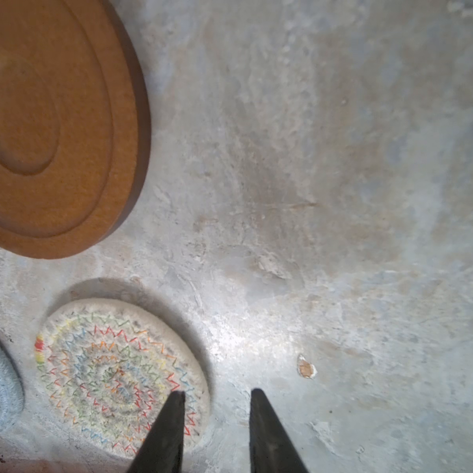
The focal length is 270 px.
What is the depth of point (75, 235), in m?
0.115
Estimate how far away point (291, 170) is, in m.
0.099
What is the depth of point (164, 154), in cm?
10.6
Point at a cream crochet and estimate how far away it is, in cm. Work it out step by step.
Location: (113, 369)
Edge pixels: (44, 323), (202, 435)
Apparent size = √((202 - 44)² + (435 - 323)²) = 194 px
Physical size ≈ 10.2 cm
Distance from the camera = focal length · physical size / apparent size = 270 · 10.2 / 194 = 14.2 cm
